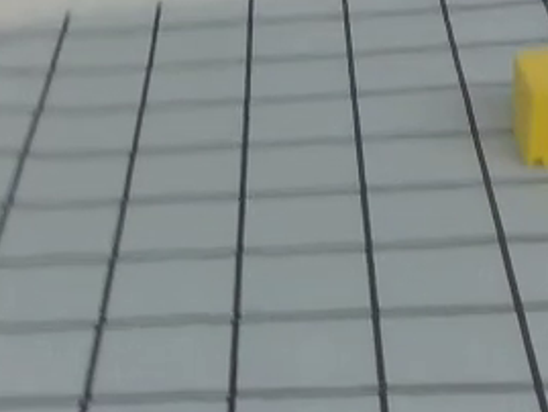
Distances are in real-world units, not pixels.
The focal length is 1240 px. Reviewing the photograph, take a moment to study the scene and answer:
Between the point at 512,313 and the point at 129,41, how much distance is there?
0.932ft

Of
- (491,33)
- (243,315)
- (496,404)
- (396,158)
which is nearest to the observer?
(496,404)

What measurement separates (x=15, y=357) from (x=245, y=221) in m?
0.11

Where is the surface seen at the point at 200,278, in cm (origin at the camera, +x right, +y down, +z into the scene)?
(-2.7, 2.7, 45.7)

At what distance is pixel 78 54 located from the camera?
24.66 inches

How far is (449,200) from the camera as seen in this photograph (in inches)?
19.29

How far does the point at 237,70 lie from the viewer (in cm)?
59.9

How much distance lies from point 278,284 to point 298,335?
0.100 ft

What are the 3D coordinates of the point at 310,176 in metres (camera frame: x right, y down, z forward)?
(0.015, -0.012, 0.512)

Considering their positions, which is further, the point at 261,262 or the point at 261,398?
the point at 261,262

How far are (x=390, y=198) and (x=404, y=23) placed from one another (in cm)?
16.4

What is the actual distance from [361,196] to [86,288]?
117mm

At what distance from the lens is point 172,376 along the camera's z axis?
41.1 cm

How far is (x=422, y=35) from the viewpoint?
2.026 feet

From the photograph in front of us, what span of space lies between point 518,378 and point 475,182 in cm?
11.8

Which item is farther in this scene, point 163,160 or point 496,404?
point 163,160

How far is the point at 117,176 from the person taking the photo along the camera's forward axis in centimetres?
52.2

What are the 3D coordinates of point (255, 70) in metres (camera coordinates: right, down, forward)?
(-0.009, -0.065, 0.598)

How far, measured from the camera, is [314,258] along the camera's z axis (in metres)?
0.46

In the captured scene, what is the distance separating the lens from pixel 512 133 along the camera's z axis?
0.53m

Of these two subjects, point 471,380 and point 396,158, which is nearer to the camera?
point 471,380

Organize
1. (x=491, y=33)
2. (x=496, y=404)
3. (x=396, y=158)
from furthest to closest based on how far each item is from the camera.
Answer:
(x=491, y=33)
(x=396, y=158)
(x=496, y=404)

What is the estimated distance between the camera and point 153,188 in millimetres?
512
